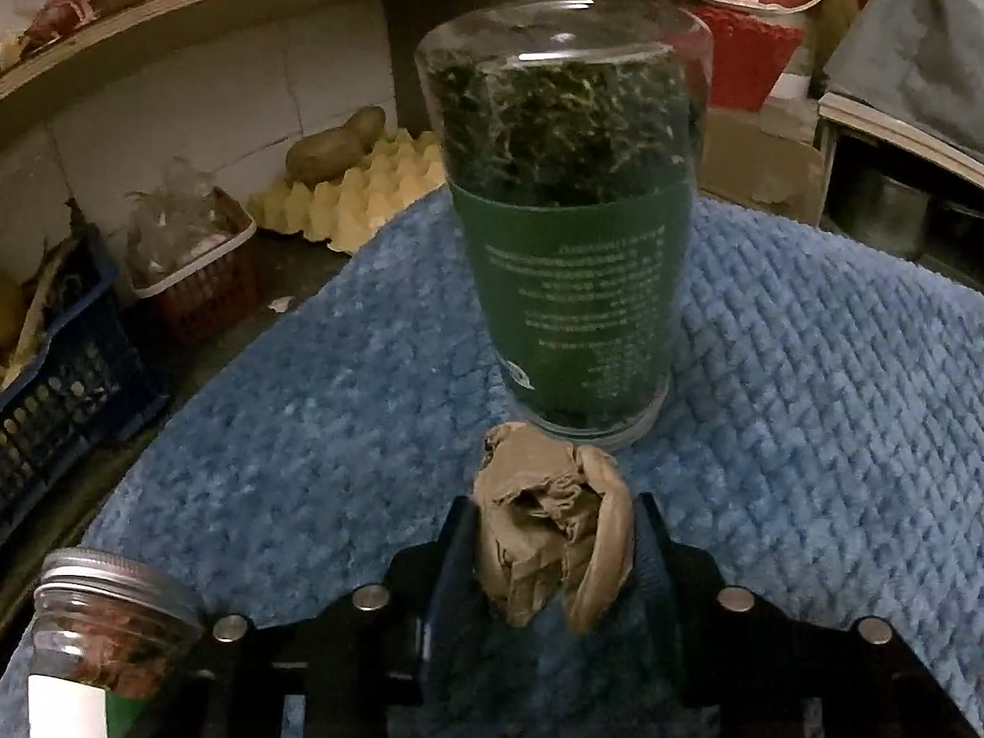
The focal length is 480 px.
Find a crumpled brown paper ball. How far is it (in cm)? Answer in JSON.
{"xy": [548, 531], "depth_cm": 11.2}
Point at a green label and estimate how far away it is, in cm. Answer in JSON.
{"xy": [571, 238], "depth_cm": 8.9}
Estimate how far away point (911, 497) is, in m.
0.136
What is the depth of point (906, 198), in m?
0.512
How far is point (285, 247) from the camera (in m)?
0.458
